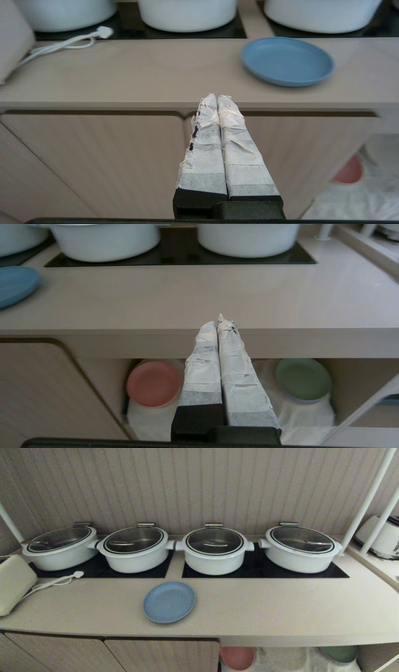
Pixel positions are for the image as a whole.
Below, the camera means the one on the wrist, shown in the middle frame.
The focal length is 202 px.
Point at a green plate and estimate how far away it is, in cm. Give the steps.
Pixel: (303, 379)
Opposite edges: (275, 379), (331, 379)
Size in the image = 331 − 275 = 56 px
Real size ≈ 19.8 cm
Depth = focal length × real size / size in the image = 202 × 19.8 / 56 = 71.4 cm
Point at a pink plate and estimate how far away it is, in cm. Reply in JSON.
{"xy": [153, 384], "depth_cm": 76.9}
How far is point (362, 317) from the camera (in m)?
0.40
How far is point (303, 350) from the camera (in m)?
0.42
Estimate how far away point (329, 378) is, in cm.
73.6
